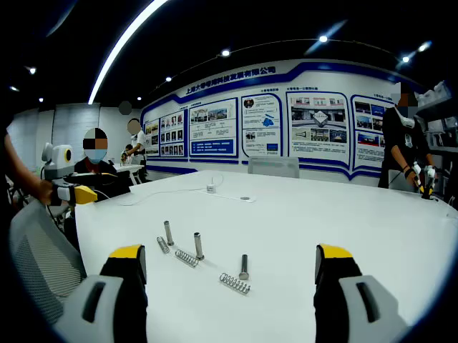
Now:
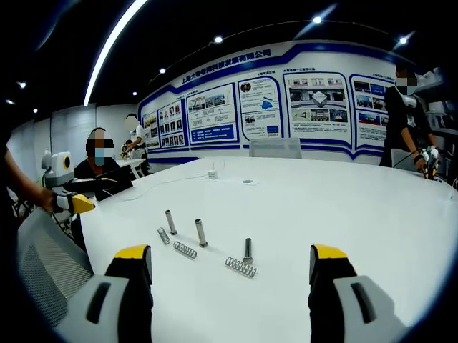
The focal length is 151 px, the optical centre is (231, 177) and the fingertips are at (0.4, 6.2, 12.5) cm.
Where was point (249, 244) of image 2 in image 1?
[245, 260]
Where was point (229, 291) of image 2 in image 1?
[223, 305]
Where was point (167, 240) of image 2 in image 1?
[166, 249]
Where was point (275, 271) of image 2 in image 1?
[269, 288]
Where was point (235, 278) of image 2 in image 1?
[229, 294]
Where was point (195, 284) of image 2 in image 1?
[190, 296]
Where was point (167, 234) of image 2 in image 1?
[165, 243]
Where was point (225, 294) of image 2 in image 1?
[220, 308]
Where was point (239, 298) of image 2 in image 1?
[233, 312]
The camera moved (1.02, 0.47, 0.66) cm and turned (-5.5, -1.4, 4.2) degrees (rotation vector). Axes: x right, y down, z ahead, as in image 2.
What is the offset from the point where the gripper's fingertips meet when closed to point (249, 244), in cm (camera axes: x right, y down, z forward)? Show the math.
Match in image 1: (245, 260)
Lens distortion: too large to triangulate
Estimated depth ≈ 24.3 cm
Right of the camera ≈ 3.1 cm
Down from the camera ≈ 11.7 cm
Offset = (right, down, depth) - fingertips = (3.1, 11.7, 24.3) - (0.4, 6.2, 12.5) = (2.7, 5.5, 11.8) cm
Would closing now pinch that exact spot? no
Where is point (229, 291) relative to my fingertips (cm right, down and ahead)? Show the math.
Match in image 1: (223, 305)
Lens distortion: too large to triangulate
Estimated depth ≈ 16.4 cm
Right of the camera ≈ -0.3 cm
Down from the camera ≈ 15.7 cm
Offset = (right, down, depth) - fingertips = (-0.3, 15.7, 16.4) - (0.4, 6.2, 12.5) = (-0.7, 9.5, 3.9) cm
Would closing now pinch that exact spot? no
